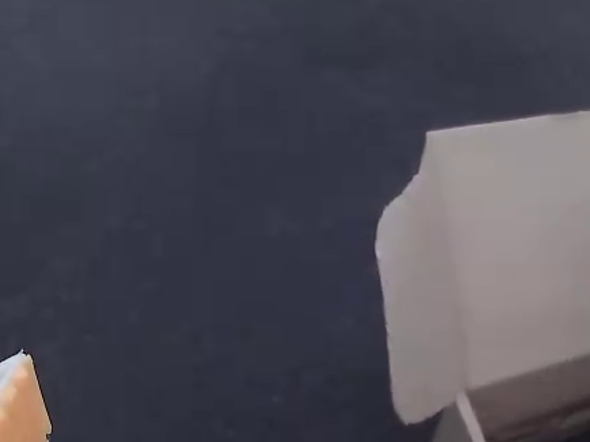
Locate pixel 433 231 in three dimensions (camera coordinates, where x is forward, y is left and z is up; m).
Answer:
(0.326, -0.061, -0.004)

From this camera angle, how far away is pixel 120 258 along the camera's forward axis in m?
0.52

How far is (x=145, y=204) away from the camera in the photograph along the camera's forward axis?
0.55m

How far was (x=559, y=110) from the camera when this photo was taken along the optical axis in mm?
621

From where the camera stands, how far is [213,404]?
44.7cm

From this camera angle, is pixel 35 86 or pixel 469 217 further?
pixel 35 86

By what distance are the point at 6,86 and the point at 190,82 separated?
0.18 meters

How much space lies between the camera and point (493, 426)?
1.331ft

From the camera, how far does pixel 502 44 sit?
0.68m

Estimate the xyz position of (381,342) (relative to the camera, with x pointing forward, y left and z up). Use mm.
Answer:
(475, -55, -78)

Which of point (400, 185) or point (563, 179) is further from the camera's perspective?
point (400, 185)

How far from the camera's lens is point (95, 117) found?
2.018 ft

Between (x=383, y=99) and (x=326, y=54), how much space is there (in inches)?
3.05

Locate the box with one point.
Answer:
(544,254)

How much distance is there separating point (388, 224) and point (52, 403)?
275 millimetres

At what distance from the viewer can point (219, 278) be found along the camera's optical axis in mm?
508

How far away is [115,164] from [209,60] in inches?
5.69

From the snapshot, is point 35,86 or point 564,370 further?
point 35,86
